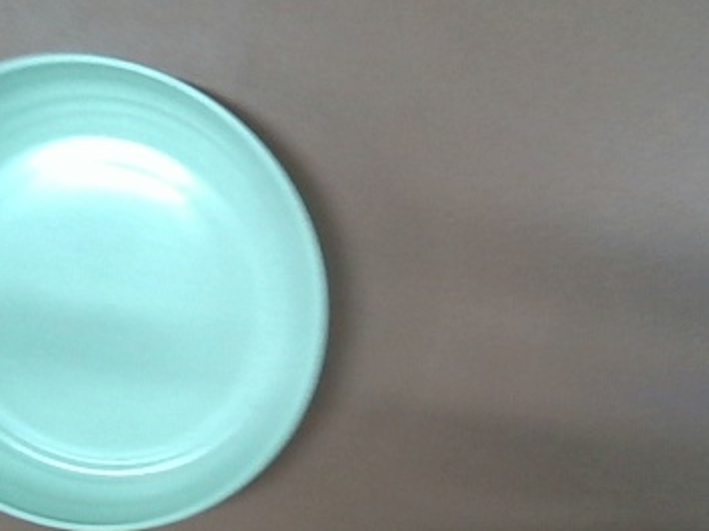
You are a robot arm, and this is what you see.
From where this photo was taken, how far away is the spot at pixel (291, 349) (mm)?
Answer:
It's roughly 326mm from the lens.
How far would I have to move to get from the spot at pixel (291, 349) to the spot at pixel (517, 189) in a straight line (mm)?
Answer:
Around 117mm, point to point.
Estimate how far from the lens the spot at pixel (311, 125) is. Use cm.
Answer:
It's 33.0cm away.
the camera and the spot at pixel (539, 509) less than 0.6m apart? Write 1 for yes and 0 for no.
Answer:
1
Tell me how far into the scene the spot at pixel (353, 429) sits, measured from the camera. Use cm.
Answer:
I'd say 34.7cm.
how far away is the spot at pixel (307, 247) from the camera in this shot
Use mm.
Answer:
Its depth is about 311mm.
